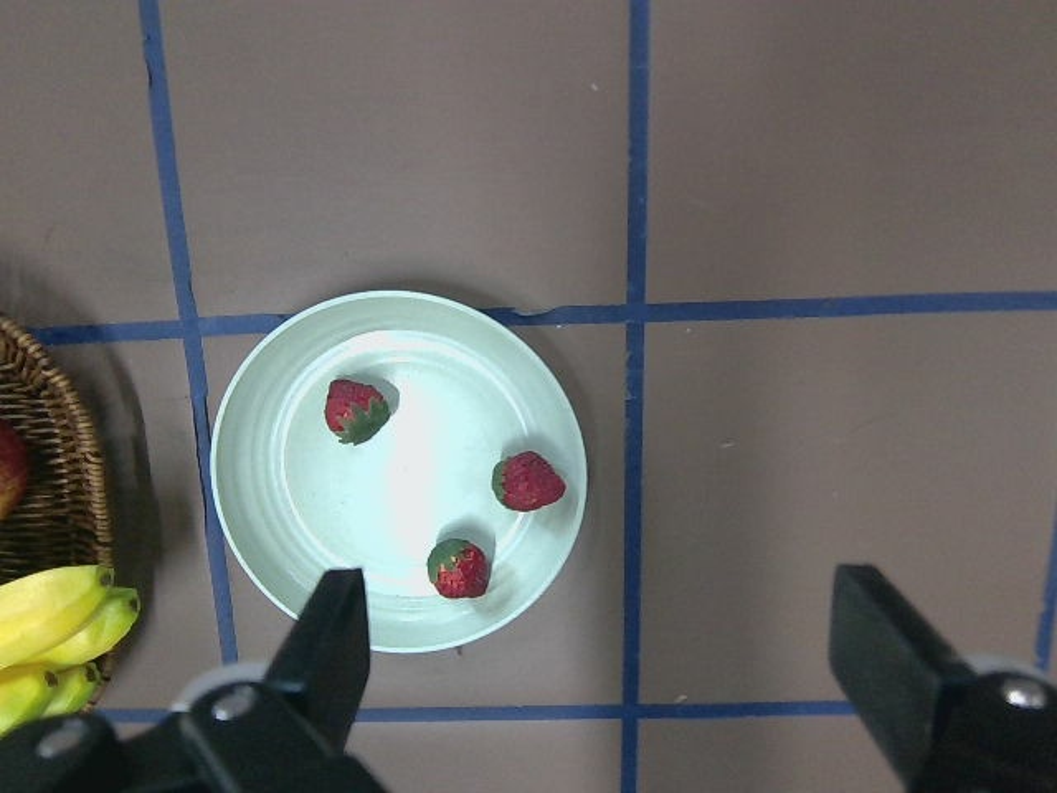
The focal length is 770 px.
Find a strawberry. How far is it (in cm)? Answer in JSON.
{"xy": [357, 408], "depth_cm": 38.8}
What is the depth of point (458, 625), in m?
0.43
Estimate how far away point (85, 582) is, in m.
0.35
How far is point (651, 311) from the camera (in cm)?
40.6
